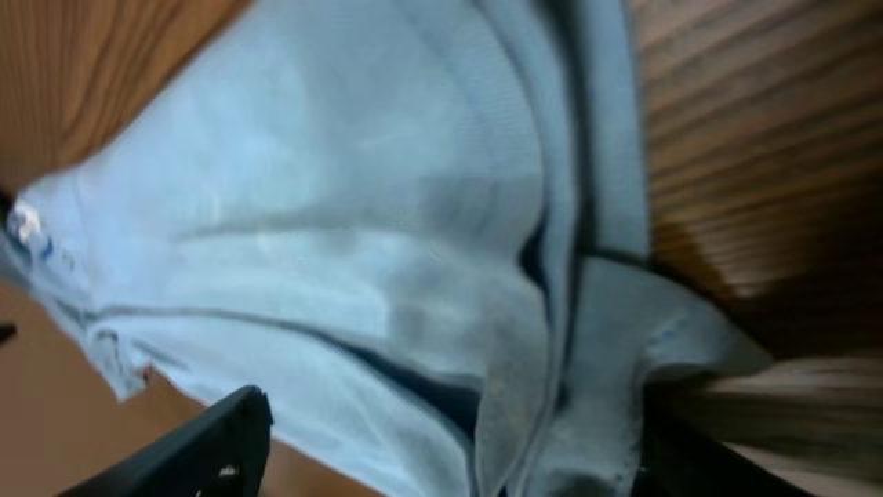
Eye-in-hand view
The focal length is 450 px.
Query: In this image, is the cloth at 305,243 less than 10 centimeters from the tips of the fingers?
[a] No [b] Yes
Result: [b]
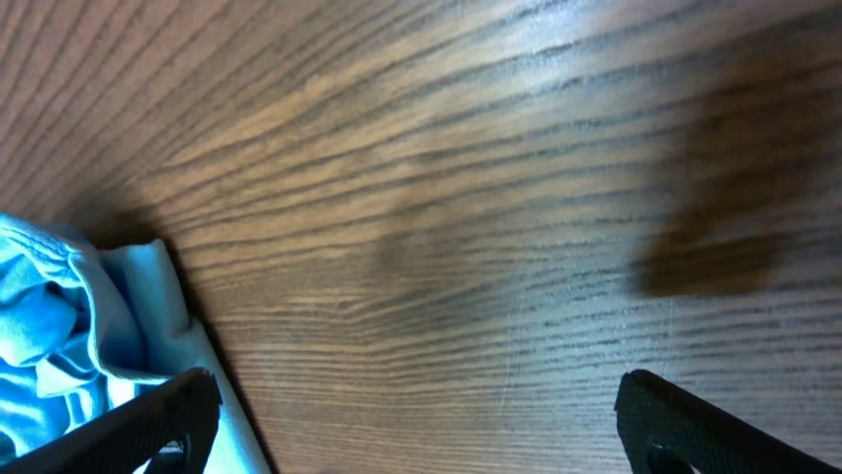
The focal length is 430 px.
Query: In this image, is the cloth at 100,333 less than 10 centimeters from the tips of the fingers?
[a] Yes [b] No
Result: [b]
